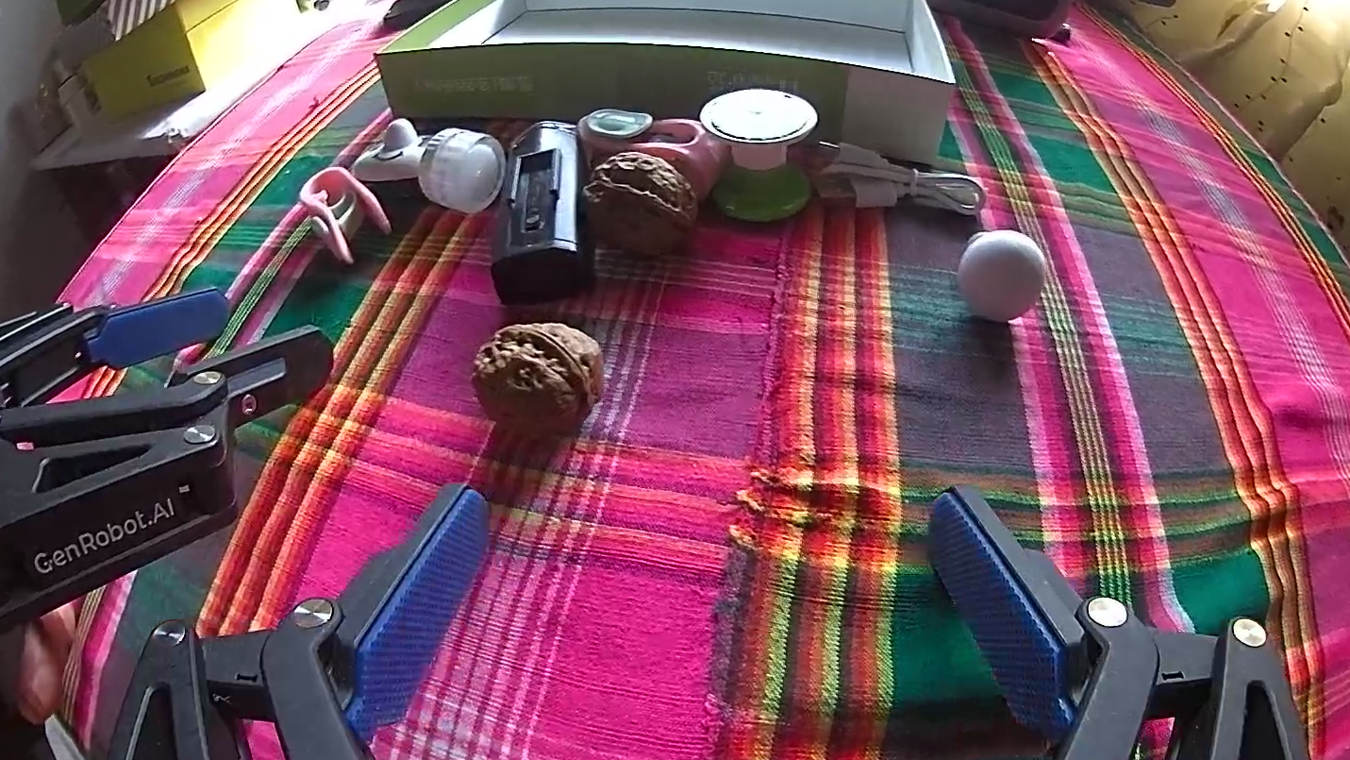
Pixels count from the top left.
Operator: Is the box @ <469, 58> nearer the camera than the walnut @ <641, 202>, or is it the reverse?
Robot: walnut
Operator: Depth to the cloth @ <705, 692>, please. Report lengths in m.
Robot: 0.094
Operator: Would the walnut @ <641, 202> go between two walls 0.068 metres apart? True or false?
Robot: True.
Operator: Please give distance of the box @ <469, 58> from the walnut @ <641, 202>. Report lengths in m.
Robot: 0.121
